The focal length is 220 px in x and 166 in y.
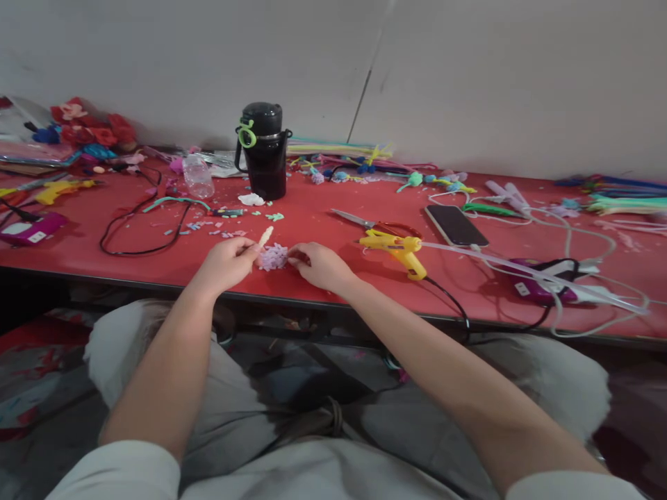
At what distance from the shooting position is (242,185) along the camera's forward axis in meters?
0.566

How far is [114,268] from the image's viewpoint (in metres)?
0.325

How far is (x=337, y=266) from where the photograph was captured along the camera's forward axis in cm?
33.1

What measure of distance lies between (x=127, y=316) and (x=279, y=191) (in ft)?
1.417

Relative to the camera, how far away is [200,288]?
24.0cm

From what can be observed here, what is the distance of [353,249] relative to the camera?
0.459 meters

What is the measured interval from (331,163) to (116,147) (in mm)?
651

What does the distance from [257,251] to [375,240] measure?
208 millimetres

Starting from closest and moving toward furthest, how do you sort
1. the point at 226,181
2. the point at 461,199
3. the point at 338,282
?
the point at 338,282, the point at 226,181, the point at 461,199

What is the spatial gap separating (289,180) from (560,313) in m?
0.618

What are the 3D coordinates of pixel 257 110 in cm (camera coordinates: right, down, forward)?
(-13.4, -32.7, 38.4)

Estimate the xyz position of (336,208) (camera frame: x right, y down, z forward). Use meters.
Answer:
(0.004, -0.129, 0.548)

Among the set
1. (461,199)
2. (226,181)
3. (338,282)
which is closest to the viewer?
(338,282)

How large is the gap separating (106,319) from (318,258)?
1.048 ft

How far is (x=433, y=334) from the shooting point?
0.929 feet

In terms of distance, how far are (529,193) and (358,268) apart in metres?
0.619

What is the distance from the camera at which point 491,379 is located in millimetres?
259

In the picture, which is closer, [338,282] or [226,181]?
[338,282]

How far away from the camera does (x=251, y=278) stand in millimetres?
374

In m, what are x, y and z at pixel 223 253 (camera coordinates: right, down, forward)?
(-0.142, 0.006, 0.270)

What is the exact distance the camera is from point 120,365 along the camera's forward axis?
0.739 feet
